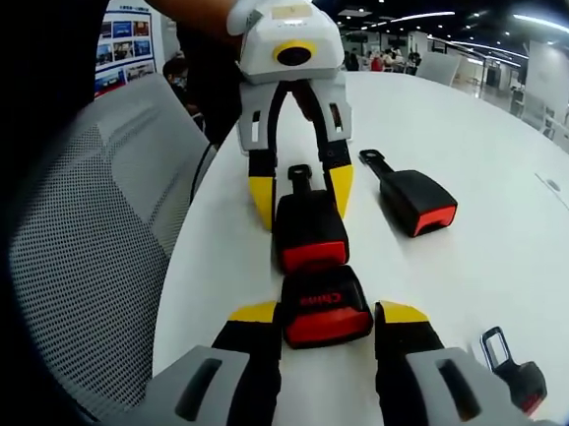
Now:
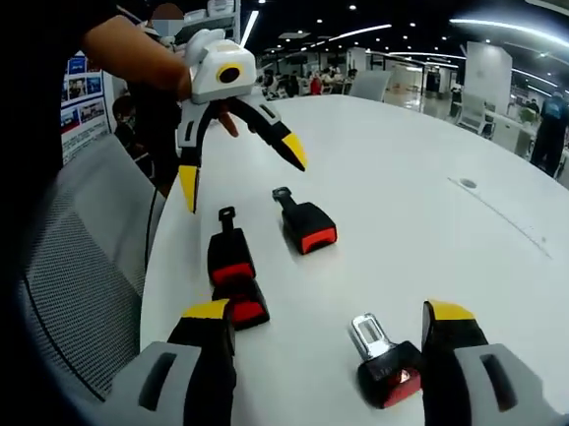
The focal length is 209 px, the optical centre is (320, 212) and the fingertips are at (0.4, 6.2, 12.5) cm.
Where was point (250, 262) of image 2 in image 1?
[344, 240]
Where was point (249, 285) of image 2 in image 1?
[347, 278]
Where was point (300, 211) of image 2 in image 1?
[406, 179]
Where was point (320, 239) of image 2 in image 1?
[437, 219]
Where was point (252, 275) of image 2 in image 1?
[344, 261]
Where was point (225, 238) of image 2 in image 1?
[301, 202]
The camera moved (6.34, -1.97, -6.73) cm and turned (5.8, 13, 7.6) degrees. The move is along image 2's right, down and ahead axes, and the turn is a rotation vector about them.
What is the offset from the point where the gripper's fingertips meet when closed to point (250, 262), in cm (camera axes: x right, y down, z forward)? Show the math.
Match in image 1: (344, 240)
Lens distortion: too large to triangulate
Depth ≈ 21.7 cm
Right of the camera ≈ -7.8 cm
Down from the camera ≈ 5.5 cm
Offset = (right, down, depth) − fingertips = (-7.8, 5.5, 21.7) − (0.4, 6.2, 12.5) = (-8.2, -0.7, 9.2) cm
If I closed now, would that point be between the fingertips? no
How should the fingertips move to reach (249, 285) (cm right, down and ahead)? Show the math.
Match in image 1: (347, 278)
Lens distortion: too large to triangulate
Depth ≈ 18.6 cm
Right of the camera ≈ -6.9 cm
Down from the camera ≈ 7.1 cm
Offset = (right, down, depth) − fingertips = (-6.9, 7.1, 18.6) − (0.4, 6.2, 12.5) = (-7.3, 0.9, 6.1) cm
If I closed now, would that point be between the fingertips? no
